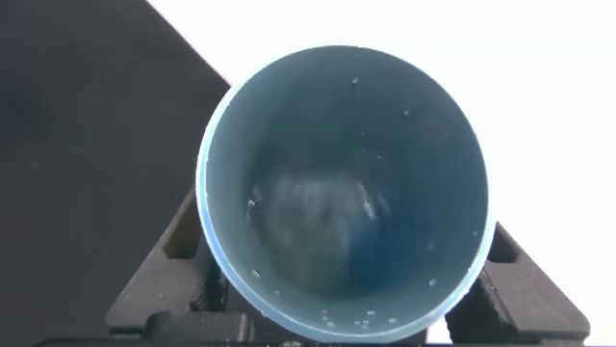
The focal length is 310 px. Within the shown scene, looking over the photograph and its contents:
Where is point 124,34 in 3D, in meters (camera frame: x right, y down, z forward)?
(-0.223, -0.176, 0.382)

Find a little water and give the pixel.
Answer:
(318,226)

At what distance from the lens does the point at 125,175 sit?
33.2 centimetres

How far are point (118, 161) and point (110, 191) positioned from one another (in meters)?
0.034

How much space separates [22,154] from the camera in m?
0.278

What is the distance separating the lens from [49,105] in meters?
0.304

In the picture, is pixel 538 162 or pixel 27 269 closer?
pixel 27 269

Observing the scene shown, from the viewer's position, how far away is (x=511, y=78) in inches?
19.09

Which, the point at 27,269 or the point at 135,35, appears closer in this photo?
the point at 27,269

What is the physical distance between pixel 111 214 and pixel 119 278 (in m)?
0.063

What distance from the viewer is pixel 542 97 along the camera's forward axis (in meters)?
0.484

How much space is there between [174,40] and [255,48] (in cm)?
11.6

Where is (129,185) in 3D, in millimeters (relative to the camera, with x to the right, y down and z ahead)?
(-188, 9, 331)

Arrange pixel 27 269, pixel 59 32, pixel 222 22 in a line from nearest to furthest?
pixel 27 269 < pixel 59 32 < pixel 222 22

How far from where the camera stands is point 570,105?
0.484 metres

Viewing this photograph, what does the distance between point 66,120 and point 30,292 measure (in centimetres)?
16.1

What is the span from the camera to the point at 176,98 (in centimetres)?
40.3

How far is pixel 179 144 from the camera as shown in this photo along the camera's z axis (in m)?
0.385
